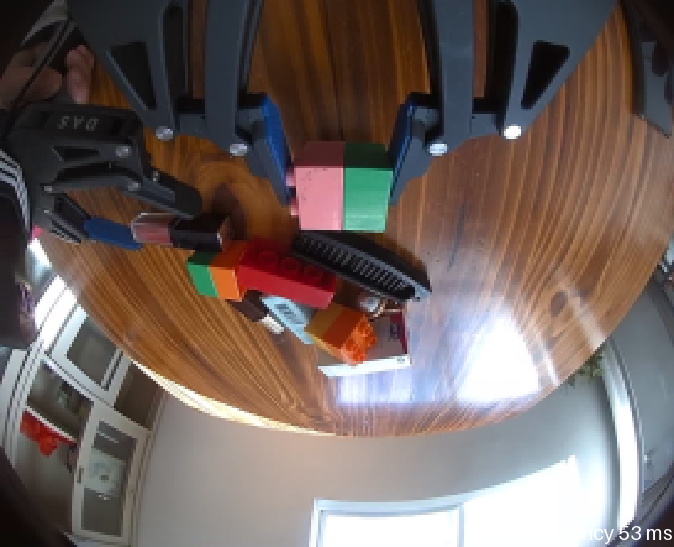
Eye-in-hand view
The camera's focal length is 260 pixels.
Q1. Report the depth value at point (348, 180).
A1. 9.8 centimetres

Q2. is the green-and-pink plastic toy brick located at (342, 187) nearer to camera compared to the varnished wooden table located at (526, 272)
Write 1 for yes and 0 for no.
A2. 1

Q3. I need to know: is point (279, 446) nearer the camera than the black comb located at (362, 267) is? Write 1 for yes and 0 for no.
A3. 0

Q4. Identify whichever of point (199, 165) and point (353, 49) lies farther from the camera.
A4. Point (199, 165)

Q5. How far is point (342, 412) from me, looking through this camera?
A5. 42.1 centimetres

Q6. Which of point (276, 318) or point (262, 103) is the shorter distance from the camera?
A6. Point (262, 103)

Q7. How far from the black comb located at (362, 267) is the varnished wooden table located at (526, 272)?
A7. 14.2 centimetres

